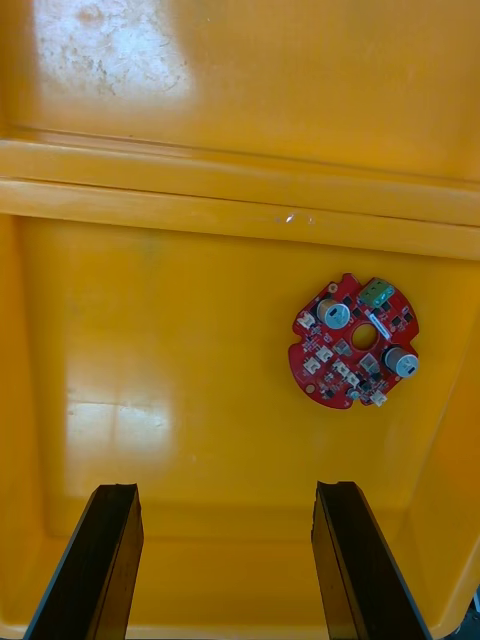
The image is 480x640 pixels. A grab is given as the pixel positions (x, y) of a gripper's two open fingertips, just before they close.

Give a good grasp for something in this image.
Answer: [[273, 339], [406, 291]]

